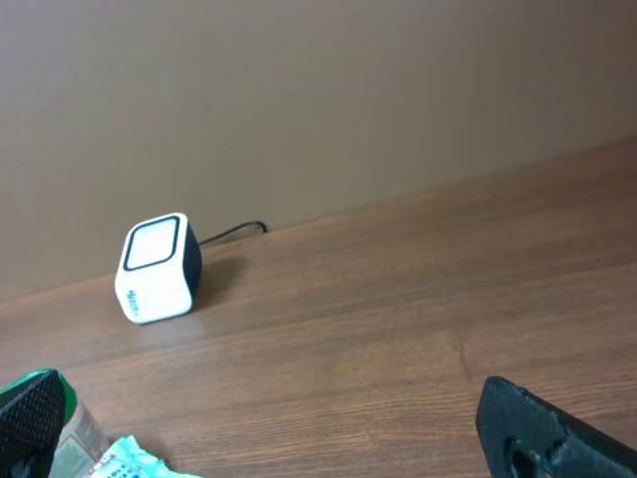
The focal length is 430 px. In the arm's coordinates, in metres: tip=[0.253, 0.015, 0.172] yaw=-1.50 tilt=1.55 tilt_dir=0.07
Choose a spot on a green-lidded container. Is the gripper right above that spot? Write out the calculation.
Green-lidded container: pixel (84, 442)
Where the gripper would land: below the image
Error right in the image: about -0.185 m
Error up in the image: about 0.140 m
Image right, in the arm's axes = (cos(yaw), sin(yaw)) = (cos(-1.50), sin(-1.50)) = (0.071, -0.997)
Image up, in the arm's axes = (-sin(yaw), cos(yaw)) = (0.997, 0.071)
Move = error right * image right + error up * image up = -0.185 * (0.071, -0.997) + 0.140 * (0.997, 0.071) = (0.126, 0.194) m
Goal = tip + move = (0.253, 0.015) + (0.126, 0.194) = (0.379, 0.209) m
Length of the move = sqrt(0.126^2 + 0.194^2) = 0.231 m
Lined up (within 0.02 m)? 0.231 >= 0.02, so no
